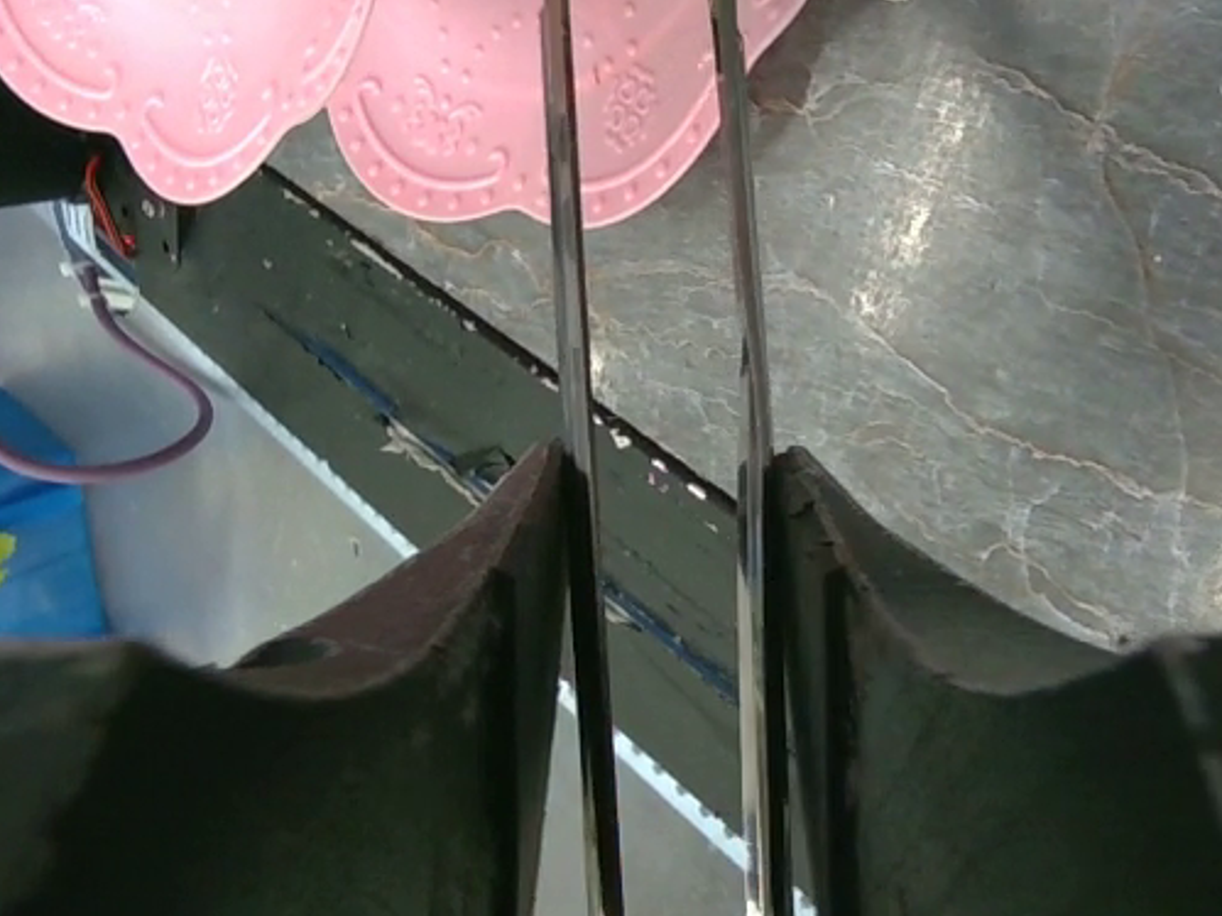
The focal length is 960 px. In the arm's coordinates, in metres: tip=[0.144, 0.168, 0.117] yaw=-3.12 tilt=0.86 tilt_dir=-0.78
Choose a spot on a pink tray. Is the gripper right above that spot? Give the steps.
Pink tray: pixel (439, 121)
Going straight down, the gripper lands at: (952, 316)
Offset right in the image ≈ -0.169 m
Offset up in the image ≈ 0.040 m
Image right, in the arm's axes = (cos(yaw), sin(yaw)) = (cos(-3.12), sin(-3.12)) = (-1.000, -0.022)
Image up, in the arm's axes = (-sin(yaw), cos(yaw)) = (0.022, -1.000)
Move = offset right × image right + offset up × image up = -0.169 × (-1.000, -0.022) + 0.040 × (0.022, -1.000) = (0.170, -0.036) m
Goal = tip + move = (0.144, 0.168) + (0.170, -0.036) = (0.314, 0.132) m
Distance to move = √(0.170² + (-0.036)²) = 0.174 m
Lined up (within 0.02 m)? 0.174 ≥ 0.02, so no
